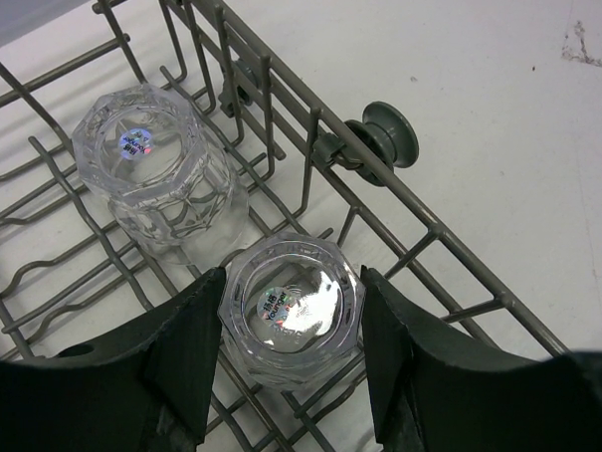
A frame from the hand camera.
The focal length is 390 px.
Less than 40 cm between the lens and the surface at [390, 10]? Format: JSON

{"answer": true}

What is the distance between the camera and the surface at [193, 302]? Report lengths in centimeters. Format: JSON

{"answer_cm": 10.7}

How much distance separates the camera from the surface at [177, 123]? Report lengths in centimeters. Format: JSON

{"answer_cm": 15.0}

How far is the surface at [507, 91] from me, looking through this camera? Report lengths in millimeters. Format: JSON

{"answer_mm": 261}

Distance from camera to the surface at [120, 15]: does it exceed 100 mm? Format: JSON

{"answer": true}

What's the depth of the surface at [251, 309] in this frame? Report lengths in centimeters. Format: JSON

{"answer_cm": 11.0}

